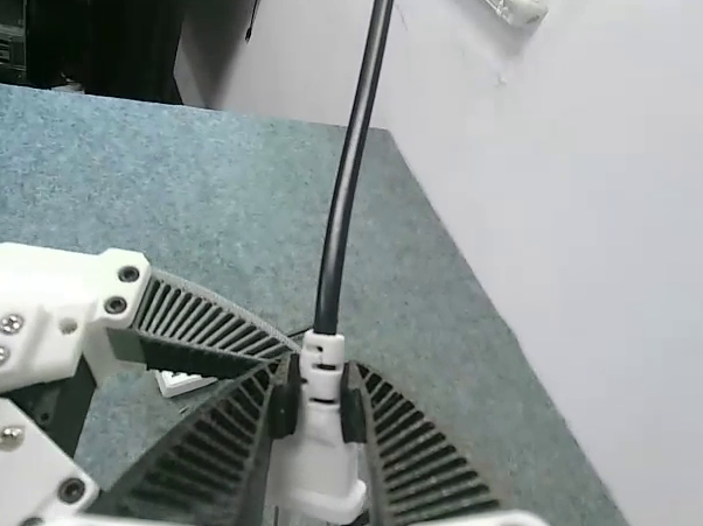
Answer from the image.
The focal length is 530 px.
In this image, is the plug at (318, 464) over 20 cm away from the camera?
no
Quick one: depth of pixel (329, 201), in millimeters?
roughly 655 mm
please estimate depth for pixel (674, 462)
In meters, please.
roughly 0.476 m
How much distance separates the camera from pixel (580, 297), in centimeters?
roughly 55.4 cm
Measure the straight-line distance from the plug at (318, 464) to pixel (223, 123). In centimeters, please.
roughly 61.2 cm
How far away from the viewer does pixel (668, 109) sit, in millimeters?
roughly 477 mm
